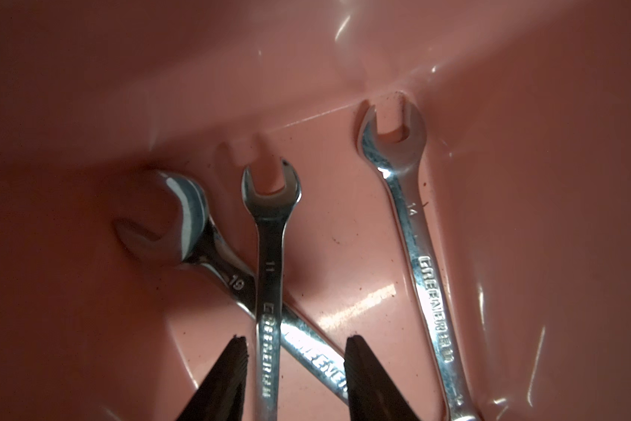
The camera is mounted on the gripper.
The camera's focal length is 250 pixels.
<question>What about the smaller double open-end wrench near column 270, row 209, within 8 centimeters of the jaw tips?</question>
<answer>Yes</answer>
